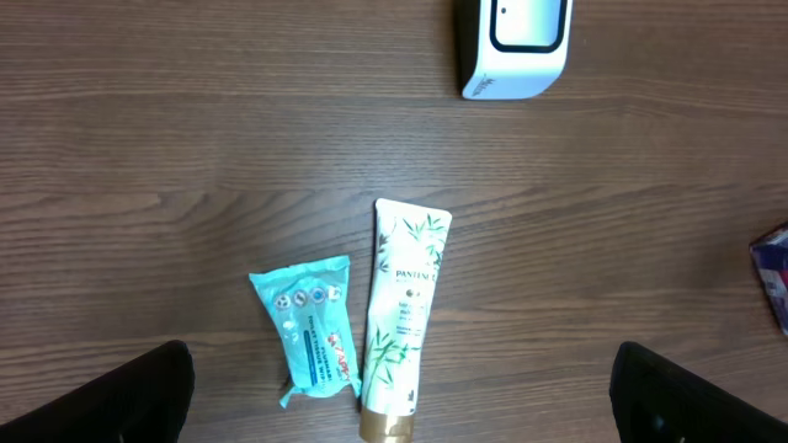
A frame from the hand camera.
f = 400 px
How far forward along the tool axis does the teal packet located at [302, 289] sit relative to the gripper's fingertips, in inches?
9 in forward.
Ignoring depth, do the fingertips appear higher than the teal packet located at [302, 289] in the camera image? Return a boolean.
False.
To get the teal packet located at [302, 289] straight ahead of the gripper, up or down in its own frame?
It's down in the gripper's frame.
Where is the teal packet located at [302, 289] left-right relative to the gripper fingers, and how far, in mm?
82 mm to the left, more or less.
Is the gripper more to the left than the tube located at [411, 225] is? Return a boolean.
True
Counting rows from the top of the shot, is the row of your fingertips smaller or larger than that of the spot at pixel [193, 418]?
The row number is smaller for the fingertips.
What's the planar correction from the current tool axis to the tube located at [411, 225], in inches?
It's 1 in to the right and 4 in down in the gripper's frame.
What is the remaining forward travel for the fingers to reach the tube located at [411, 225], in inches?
Close to 10 in.
